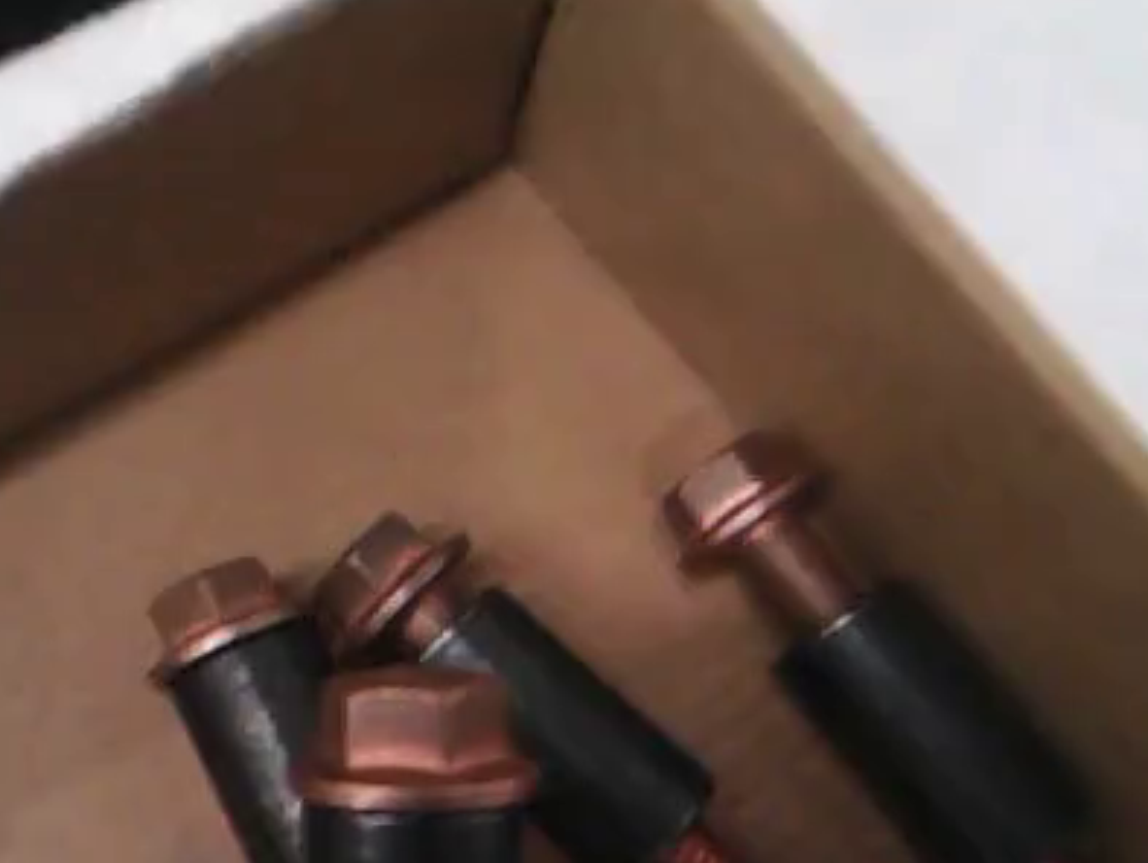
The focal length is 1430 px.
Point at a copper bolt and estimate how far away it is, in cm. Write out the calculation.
Position in the image: (412, 736)
Edge pixels: (316, 737), (511, 737)
Size in the image = 511 - 316 = 195 px
Real size: about 1.5 cm
Distance = focal length * real size / size in the image = 1430 * 1.5 / 195 = 11.0 cm
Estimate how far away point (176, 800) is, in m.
0.180
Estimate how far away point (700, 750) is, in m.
0.185
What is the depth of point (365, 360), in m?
0.194
